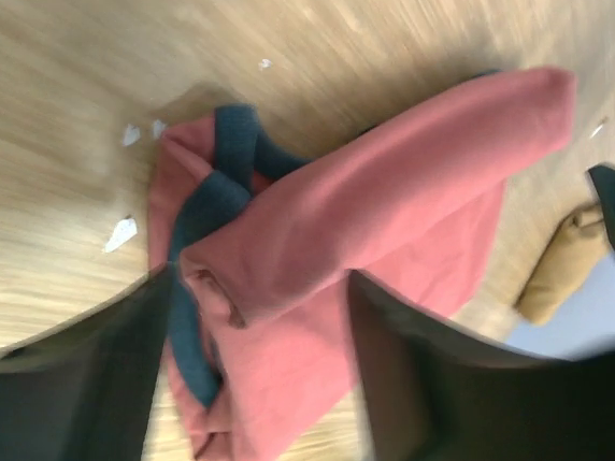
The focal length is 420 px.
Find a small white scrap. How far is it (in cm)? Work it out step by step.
Position in the image: (126, 228)
Edges: (105, 244), (135, 222)
Apparent size = √((135 - 105)² + (244 - 222)²) = 37 px
Real size ≈ 1.4 cm
Distance = focal length · real size / apparent size = 420 · 1.4 / 37 = 15.9 cm
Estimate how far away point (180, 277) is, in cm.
16.7
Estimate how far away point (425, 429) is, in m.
0.075
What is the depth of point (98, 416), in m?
0.078
